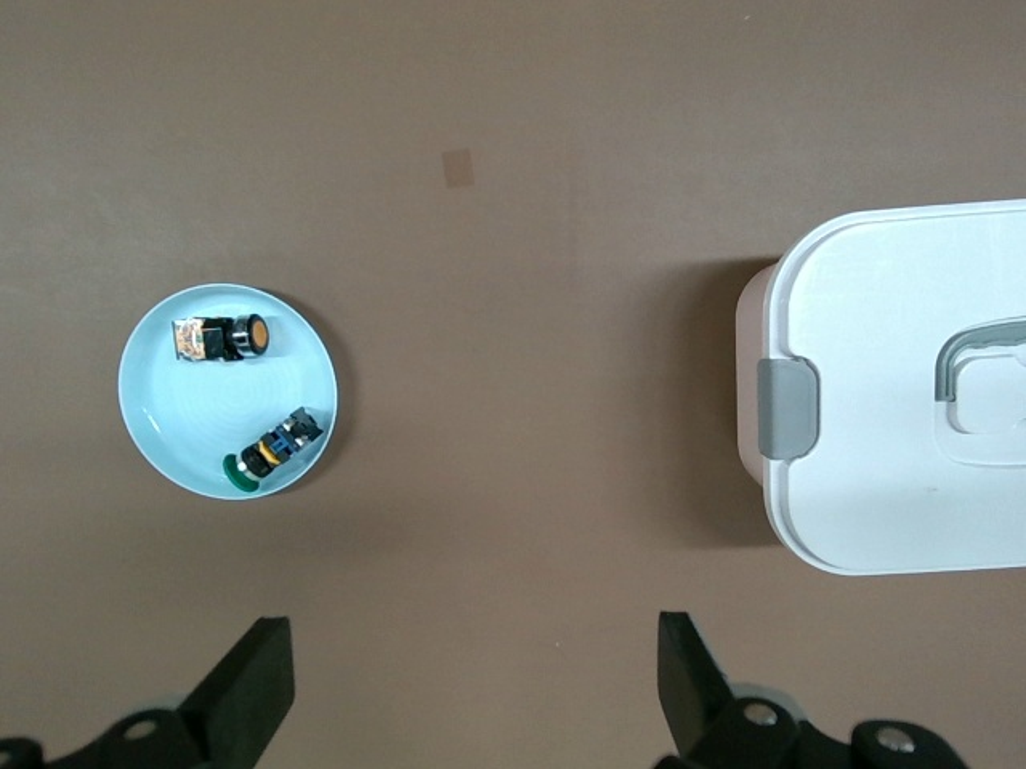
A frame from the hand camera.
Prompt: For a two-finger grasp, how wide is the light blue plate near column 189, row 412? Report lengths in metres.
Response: roughly 0.184m

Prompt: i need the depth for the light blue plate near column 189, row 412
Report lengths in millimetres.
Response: roughly 541mm

